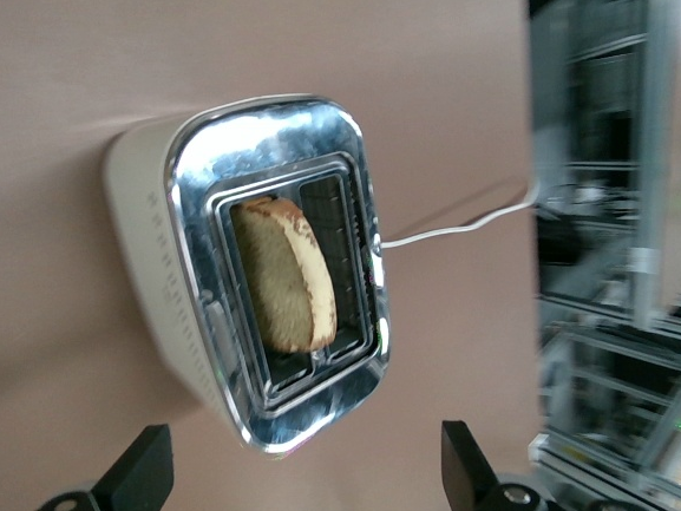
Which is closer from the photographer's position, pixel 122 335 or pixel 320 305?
pixel 320 305

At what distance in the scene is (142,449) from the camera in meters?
0.13

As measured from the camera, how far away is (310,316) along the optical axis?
27.8 centimetres

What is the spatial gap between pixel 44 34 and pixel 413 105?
0.41m

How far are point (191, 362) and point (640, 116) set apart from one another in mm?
1326

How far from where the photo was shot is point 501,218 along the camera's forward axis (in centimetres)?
76.5

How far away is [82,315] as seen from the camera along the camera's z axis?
1.291ft

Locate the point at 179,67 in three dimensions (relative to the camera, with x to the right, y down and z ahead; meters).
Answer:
(-0.145, -0.169, 0.411)

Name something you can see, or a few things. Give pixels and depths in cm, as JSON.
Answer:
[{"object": "toaster", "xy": [194, 299], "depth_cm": 27.4}]

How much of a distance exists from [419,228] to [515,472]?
647mm

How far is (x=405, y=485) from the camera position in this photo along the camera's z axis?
72.8 cm

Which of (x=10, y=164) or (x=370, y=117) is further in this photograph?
(x=370, y=117)

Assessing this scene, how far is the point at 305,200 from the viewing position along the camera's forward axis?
335mm

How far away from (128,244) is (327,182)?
18.3 centimetres

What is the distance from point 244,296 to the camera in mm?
289

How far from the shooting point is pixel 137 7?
38.3cm

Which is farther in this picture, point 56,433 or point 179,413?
point 179,413

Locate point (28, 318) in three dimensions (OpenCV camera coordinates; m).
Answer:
(-0.256, 0.051, 0.369)
